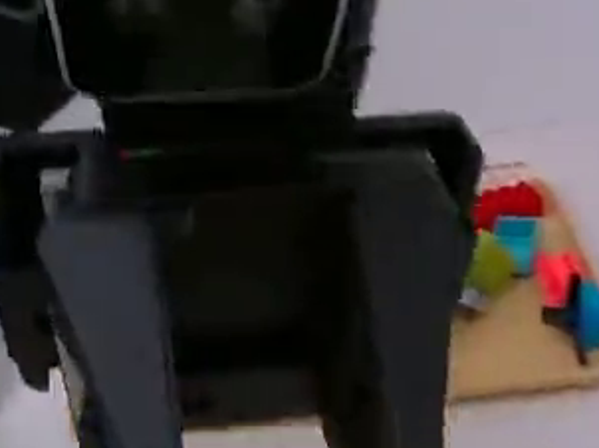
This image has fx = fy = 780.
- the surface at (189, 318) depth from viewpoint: 159 mm
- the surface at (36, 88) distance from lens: 216 mm
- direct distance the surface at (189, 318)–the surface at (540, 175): 618 mm
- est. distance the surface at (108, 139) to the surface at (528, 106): 710 mm
